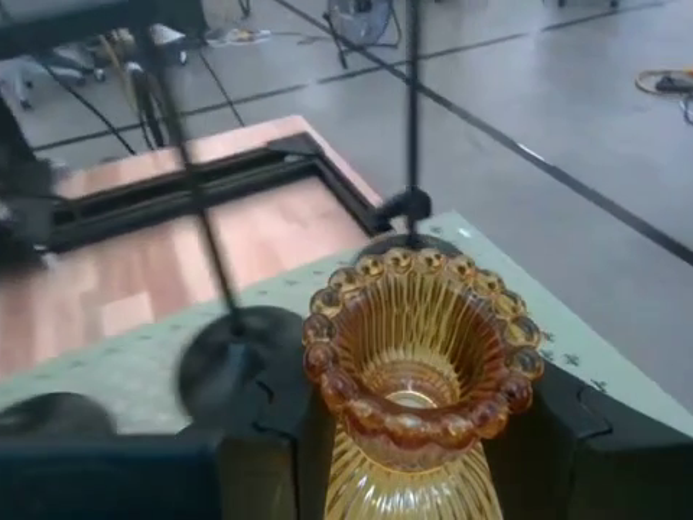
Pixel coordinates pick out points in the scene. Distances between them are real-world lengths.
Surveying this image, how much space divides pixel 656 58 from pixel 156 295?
3.668m

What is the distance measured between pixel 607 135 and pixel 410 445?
272.7cm

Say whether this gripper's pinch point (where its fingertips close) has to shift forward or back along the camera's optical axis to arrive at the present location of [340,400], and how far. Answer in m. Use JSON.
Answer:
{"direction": "back", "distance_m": 0.036}

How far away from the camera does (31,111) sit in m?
3.022

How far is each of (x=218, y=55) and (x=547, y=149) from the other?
2493 mm

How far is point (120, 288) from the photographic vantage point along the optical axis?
46.7 cm

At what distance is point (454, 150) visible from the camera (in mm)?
2339

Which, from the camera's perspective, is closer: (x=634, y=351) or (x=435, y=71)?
(x=634, y=351)

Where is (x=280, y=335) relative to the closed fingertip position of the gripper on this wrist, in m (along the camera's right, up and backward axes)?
(-0.043, -0.015, -0.104)

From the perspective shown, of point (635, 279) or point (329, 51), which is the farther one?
point (329, 51)

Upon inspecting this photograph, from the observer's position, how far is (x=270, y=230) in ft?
1.704

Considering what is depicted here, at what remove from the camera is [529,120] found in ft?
8.273

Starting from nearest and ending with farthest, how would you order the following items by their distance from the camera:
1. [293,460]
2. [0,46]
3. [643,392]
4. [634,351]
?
1. [293,460]
2. [643,392]
3. [0,46]
4. [634,351]

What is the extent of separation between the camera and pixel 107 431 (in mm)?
195

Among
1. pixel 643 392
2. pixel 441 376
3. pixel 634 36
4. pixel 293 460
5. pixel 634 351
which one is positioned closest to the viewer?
pixel 293 460

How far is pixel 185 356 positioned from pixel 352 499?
147mm

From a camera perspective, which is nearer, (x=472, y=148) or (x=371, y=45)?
(x=472, y=148)

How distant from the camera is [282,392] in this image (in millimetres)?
71

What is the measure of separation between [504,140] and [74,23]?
2.044m

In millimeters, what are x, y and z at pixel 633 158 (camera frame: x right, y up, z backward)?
(1358, 482, -2185)

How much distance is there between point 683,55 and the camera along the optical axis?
9.990 feet

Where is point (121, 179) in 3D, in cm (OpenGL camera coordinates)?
(-29.1, 10.4, -61.9)

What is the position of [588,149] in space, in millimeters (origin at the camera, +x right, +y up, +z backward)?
(1184, 540, -2268)

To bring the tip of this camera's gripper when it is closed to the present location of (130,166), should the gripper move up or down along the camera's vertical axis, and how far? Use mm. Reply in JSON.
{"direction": "up", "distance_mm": 144}

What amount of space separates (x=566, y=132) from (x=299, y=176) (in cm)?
224.4

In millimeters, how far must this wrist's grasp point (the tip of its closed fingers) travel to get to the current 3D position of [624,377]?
143

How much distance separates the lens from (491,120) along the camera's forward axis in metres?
2.548
